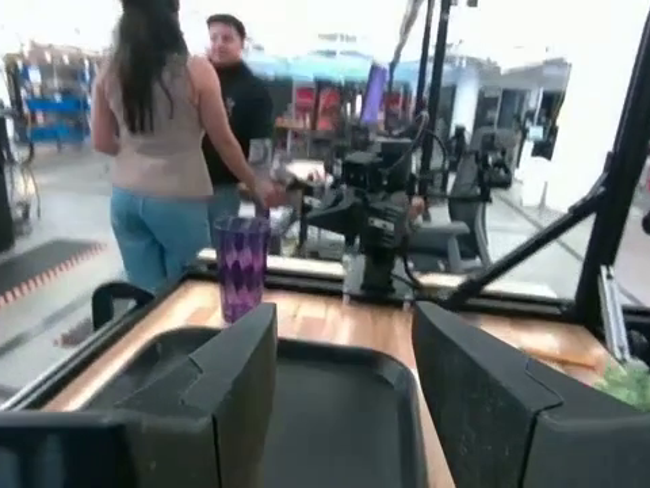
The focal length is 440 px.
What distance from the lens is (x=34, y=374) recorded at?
187.8 centimetres

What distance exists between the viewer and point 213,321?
2.281 ft

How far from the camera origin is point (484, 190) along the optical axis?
1913 millimetres

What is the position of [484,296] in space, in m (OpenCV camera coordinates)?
(0.296, 0.097, 0.826)

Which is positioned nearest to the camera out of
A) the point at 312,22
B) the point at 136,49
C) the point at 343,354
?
the point at 343,354

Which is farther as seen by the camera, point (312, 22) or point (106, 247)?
point (312, 22)

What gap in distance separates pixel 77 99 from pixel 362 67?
3699 millimetres

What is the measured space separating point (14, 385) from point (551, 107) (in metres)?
5.455

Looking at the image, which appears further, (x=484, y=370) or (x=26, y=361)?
(x=26, y=361)

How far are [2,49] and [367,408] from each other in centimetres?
573.2

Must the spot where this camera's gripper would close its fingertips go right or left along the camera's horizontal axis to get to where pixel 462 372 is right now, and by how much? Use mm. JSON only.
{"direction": "right", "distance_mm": 19}

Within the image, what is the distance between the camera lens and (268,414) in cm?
9.3

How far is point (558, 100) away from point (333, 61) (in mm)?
2556

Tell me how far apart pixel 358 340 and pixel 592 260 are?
0.424 metres

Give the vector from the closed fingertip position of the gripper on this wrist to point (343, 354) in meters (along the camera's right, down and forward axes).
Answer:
(0.018, 0.131, 0.491)

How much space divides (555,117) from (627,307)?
491.5 centimetres

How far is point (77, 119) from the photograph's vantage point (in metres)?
5.758

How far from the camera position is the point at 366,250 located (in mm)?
797

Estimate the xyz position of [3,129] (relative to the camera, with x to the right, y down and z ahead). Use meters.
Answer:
(-2.848, -1.013, 3.754)

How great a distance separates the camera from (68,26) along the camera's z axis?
512.0cm

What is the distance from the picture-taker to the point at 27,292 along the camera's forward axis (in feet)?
8.704

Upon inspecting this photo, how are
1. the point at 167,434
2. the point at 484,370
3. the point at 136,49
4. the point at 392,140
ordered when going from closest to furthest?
the point at 167,434 → the point at 484,370 → the point at 392,140 → the point at 136,49

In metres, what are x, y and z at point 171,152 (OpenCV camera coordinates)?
(-0.503, -0.298, 1.414)

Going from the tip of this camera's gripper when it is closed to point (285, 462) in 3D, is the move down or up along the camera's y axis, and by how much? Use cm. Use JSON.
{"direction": "down", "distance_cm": 19.5}

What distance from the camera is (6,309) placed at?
2427 mm

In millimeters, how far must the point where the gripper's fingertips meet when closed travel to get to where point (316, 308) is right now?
667
